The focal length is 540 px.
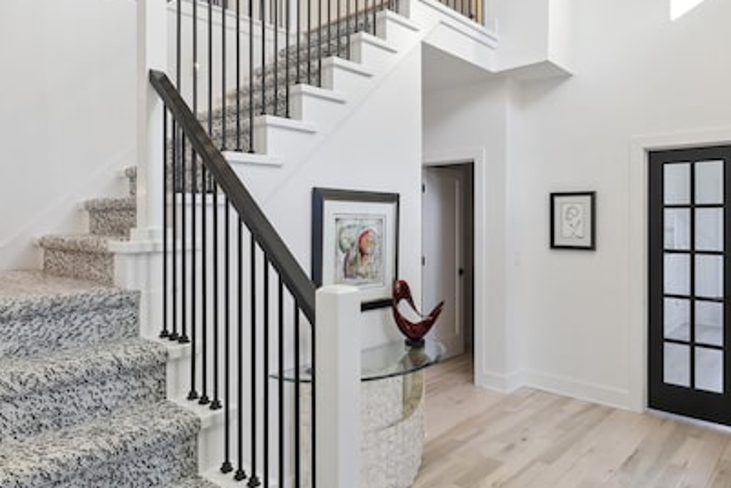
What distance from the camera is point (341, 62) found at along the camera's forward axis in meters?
2.98

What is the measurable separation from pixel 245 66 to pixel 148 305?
2.48 meters

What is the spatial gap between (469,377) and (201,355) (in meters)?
3.37

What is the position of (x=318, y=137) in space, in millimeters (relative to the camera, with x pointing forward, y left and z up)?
(2895, 252, 584)

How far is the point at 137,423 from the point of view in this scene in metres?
1.78

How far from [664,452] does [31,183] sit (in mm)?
4105

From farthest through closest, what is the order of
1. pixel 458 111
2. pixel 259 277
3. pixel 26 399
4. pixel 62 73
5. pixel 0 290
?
pixel 458 111 > pixel 62 73 > pixel 259 277 > pixel 0 290 > pixel 26 399

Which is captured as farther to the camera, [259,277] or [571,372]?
[571,372]

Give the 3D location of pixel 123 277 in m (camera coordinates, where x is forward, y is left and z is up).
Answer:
(2.14, 0.93, -0.12)

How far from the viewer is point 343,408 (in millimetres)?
1423

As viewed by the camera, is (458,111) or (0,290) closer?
(0,290)

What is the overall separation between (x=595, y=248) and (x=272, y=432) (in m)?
2.87

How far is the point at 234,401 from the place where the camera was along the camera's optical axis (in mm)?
2574

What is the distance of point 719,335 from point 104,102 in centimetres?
441

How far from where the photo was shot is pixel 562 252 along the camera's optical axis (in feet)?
14.6

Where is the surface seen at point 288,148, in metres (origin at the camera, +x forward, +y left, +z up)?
(2.76, 0.39, 0.50)

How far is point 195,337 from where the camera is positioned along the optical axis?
6.83 ft

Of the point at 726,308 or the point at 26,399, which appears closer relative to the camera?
the point at 26,399

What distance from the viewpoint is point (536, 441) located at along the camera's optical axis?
3587 mm

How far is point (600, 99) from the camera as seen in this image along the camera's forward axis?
4.15 metres

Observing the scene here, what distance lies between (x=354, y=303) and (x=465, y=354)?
4760 mm

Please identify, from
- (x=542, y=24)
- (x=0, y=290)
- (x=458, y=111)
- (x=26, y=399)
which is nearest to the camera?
(x=26, y=399)

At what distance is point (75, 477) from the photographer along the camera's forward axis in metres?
1.58
